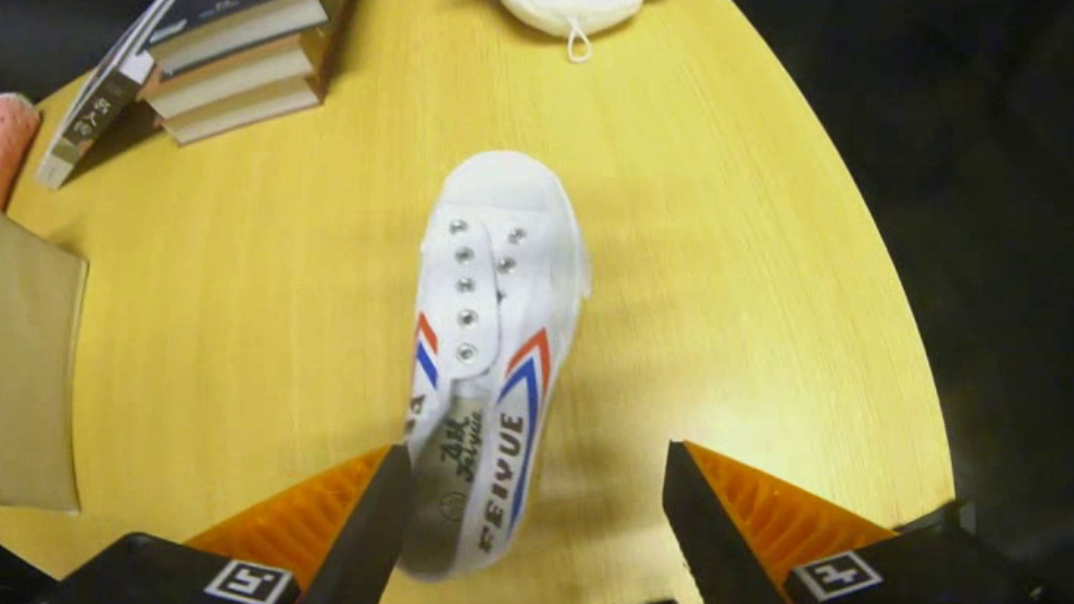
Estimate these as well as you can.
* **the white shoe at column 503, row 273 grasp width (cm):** 7
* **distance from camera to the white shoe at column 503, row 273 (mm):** 255
